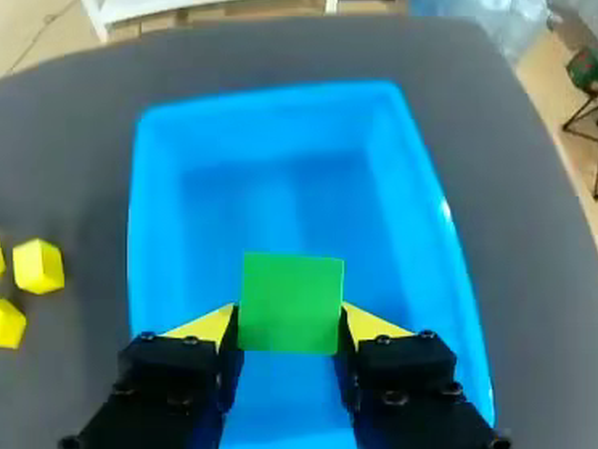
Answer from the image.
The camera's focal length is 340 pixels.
Operator: If the camera pans right, will the yellow cube at (37, 259) drift toward the middle of the frame?
Robot: No
Operator: Assuming they are the same real size, which would fill more of this camera's frame, the green cube at (291, 296) or the yellow cube at (37, 259)?
Robot: The green cube
Operator: Taking x as the pixel column, increasing rightward, which object would argmin over x return: the green cube at (291, 296) or the yellow cube at (37, 259)?
Robot: The yellow cube
Operator: If a radar at the camera scanned the scene, which of the yellow cube at (37, 259) or the green cube at (291, 296) would give the longer echo delay?
Robot: The yellow cube
